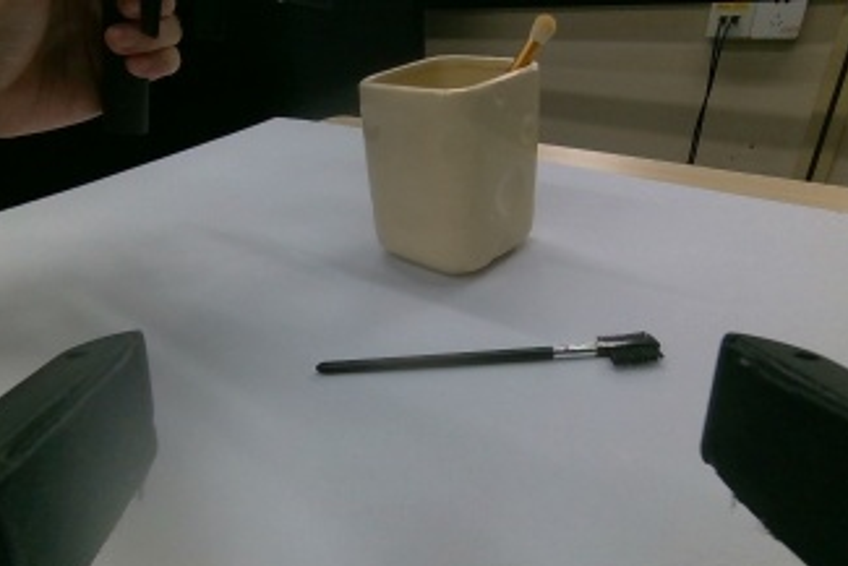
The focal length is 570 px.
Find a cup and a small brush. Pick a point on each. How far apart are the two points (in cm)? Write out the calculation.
Cup: pixel (450, 110), depth ≈ 28.1 cm
Small brush: pixel (630, 348), depth ≈ 26.3 cm
Gap across the image ≈ 14.2 cm
Depth gap = 28.1 − 26.3 = 1.8 cm
Total distance = √(gap across the image² + depth gap²) = √(14.2² + 1.8²) = 14.3 cm
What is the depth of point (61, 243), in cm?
45.3
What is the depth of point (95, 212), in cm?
50.6
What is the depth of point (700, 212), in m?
0.379
